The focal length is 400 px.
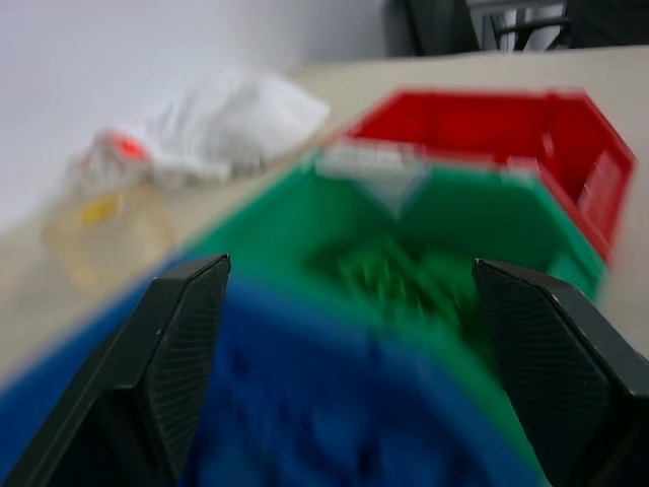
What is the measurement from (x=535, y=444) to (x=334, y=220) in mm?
212

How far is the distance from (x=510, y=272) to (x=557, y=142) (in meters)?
0.266

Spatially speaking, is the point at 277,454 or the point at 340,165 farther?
the point at 340,165

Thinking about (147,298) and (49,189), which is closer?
(147,298)

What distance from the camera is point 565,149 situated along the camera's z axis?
29.6cm

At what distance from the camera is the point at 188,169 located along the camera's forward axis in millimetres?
504

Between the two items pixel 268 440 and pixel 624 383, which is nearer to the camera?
pixel 624 383

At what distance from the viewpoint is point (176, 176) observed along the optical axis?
1.695 ft

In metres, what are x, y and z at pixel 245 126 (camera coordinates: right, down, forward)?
(-0.100, -0.151, 0.505)

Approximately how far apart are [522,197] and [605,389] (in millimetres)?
166

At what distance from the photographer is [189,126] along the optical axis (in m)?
0.545

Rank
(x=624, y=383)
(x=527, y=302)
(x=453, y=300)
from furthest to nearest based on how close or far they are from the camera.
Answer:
(x=453, y=300), (x=527, y=302), (x=624, y=383)

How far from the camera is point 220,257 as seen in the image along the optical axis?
10.0cm

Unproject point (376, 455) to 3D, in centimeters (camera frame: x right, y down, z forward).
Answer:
(2.1, 8.5, 16.0)

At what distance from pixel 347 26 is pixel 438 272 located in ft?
2.654

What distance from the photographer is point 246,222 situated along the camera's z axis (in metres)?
0.232

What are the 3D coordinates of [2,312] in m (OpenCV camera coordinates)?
(-0.297, 0.063, 0.362)

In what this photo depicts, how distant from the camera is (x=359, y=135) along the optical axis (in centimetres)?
32.0

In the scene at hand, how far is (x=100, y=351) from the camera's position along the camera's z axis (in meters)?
0.061

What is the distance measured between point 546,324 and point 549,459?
0.024m

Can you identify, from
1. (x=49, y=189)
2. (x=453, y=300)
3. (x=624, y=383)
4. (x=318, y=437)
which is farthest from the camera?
(x=49, y=189)

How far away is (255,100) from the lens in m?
0.537

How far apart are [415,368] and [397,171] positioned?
0.488 ft
